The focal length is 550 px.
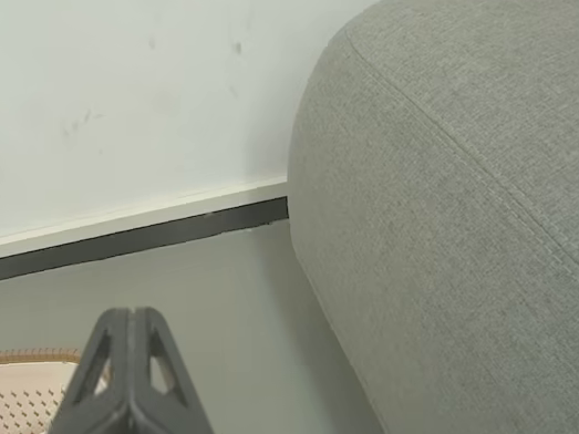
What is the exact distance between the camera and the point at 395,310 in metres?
0.36

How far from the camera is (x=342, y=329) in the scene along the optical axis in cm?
47.0

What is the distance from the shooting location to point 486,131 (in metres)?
0.32

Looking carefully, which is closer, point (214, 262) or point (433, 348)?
point (433, 348)

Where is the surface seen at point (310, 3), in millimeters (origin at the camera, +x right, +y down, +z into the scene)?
(18, -221, 634)

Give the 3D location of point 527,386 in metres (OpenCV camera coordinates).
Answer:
(0.102, 0.075, 0.256)

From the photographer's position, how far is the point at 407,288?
342mm

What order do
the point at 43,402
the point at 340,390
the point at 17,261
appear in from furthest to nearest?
the point at 17,261 > the point at 340,390 > the point at 43,402

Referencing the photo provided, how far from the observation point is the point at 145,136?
2.159 ft

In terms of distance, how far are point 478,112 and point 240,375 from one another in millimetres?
371

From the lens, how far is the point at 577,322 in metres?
0.24

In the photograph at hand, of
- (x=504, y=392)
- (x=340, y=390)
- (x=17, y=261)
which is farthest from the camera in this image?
(x=17, y=261)

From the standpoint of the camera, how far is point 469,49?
0.38 metres

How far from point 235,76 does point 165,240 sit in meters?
0.23

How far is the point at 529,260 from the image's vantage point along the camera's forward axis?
0.27 m

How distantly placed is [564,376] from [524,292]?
40mm

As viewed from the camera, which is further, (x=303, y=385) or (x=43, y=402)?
(x=303, y=385)

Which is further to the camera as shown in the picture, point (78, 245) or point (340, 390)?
point (78, 245)

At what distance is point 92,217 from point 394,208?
0.47 m

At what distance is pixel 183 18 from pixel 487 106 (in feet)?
1.23

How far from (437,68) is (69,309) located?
507 millimetres

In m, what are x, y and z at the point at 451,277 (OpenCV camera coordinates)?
(0.081, 0.032, 0.305)

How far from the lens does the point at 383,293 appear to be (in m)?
0.37
